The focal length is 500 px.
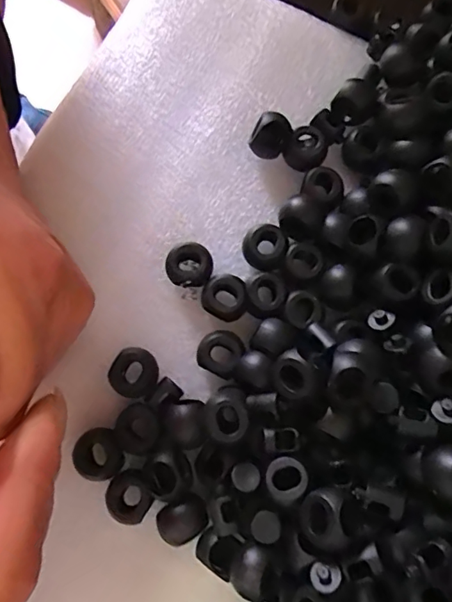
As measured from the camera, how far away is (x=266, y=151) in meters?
0.200

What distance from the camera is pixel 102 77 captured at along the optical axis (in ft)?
0.691

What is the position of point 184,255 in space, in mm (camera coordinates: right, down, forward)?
(-16, -17, 186)

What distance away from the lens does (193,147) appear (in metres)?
0.207

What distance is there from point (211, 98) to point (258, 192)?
0.047 m

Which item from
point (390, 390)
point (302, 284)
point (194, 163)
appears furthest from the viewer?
point (194, 163)

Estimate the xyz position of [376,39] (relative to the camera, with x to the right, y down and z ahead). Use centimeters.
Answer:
(6.3, -11.0, 20.8)

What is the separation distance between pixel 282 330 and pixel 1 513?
0.347ft

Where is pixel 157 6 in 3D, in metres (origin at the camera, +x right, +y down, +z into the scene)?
(-0.030, -0.130, 0.218)

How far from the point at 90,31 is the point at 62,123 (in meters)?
1.092

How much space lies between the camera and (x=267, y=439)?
166 mm

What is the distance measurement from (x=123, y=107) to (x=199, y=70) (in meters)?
0.037

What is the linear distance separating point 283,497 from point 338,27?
7.68 inches

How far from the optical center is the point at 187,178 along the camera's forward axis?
0.205m

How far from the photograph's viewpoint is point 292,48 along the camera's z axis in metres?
0.217

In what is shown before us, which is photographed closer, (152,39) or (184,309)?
(184,309)

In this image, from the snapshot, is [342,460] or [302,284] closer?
[342,460]

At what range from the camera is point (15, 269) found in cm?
12.0

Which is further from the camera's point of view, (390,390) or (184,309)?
(184,309)

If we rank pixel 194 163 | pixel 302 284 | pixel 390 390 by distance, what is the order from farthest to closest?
pixel 194 163 → pixel 302 284 → pixel 390 390

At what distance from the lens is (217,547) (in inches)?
6.38

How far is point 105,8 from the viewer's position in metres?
0.990
